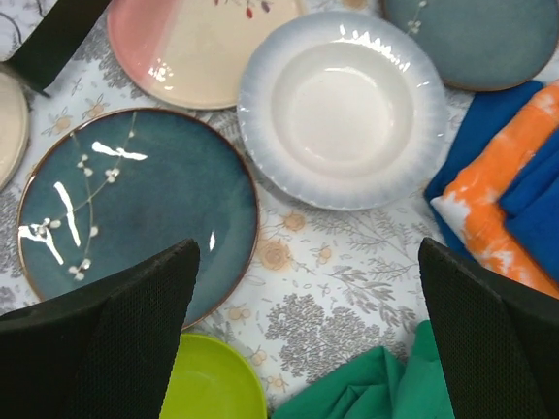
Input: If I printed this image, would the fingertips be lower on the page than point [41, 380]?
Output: Nope
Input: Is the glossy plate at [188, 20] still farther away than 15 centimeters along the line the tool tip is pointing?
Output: Yep
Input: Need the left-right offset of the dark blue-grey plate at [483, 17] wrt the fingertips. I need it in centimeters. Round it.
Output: Right 20 centimeters
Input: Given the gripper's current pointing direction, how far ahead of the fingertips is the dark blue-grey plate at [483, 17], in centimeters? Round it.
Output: 36 centimeters
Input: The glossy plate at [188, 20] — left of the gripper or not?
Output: Yep
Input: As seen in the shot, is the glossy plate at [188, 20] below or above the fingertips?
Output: Above
